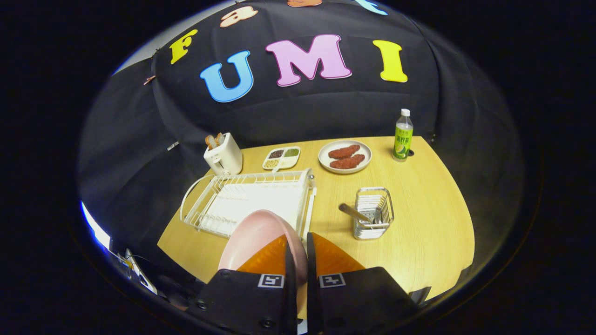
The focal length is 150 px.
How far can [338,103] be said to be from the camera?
0.64 meters

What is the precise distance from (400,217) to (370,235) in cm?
10.9

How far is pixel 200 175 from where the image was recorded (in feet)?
3.46

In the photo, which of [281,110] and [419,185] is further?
[281,110]

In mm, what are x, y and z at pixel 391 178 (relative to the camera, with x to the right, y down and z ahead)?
(287, 17, 429)

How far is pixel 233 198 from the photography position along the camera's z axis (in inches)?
20.29

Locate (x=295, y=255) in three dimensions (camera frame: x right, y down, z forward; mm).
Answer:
(-5, 71, 100)

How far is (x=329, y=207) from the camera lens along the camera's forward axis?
0.41 m

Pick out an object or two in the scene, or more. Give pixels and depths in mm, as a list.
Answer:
- pink plate [253, 237]: 197 mm

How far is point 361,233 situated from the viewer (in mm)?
290

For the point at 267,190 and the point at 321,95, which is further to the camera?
the point at 321,95

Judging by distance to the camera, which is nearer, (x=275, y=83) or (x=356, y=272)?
(x=356, y=272)

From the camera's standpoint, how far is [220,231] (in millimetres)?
402

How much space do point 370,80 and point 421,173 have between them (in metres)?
0.53

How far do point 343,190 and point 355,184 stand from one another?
0.165 feet

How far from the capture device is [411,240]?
0.841 feet

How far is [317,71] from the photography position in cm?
53.8

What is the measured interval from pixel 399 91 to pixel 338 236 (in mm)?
798
